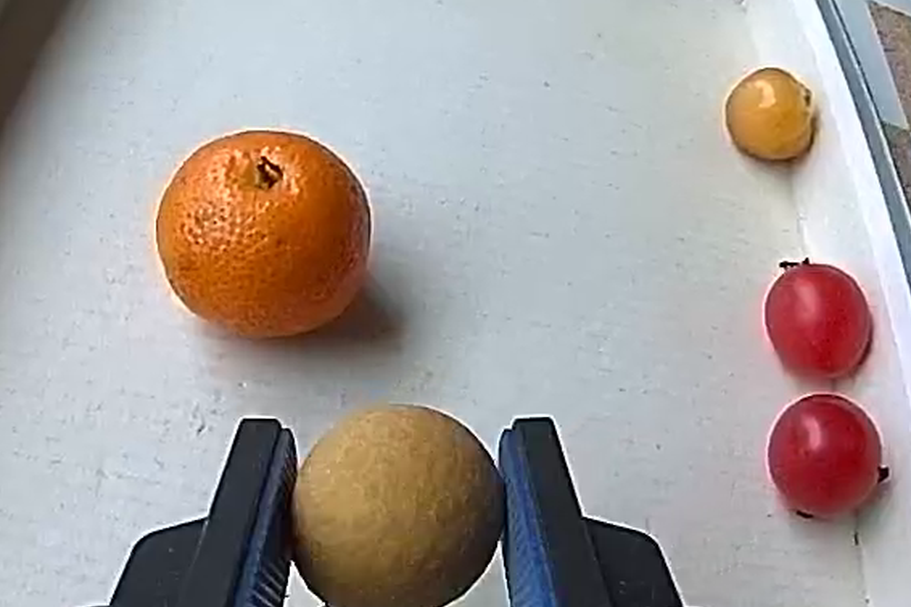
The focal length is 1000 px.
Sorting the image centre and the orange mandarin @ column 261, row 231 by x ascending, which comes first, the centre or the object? the object
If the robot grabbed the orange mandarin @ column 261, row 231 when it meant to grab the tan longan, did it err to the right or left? left
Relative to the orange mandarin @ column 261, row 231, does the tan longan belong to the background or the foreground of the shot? the foreground
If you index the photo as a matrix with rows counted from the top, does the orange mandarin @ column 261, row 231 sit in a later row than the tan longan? no
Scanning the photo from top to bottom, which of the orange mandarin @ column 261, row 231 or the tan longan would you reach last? the tan longan
